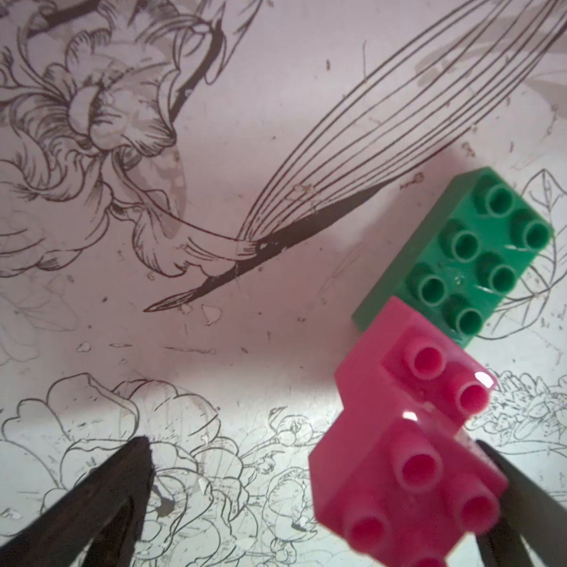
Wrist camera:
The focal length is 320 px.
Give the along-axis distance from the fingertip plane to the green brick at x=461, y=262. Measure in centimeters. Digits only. 2.9
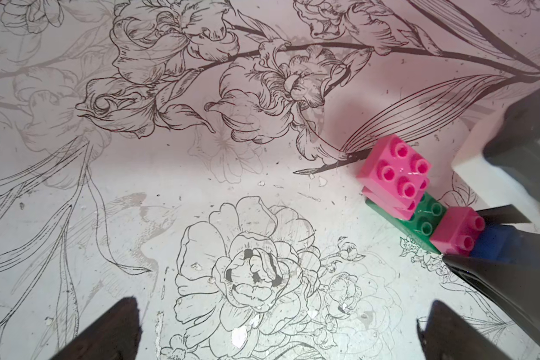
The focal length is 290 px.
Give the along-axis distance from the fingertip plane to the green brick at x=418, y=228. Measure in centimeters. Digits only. 10.5
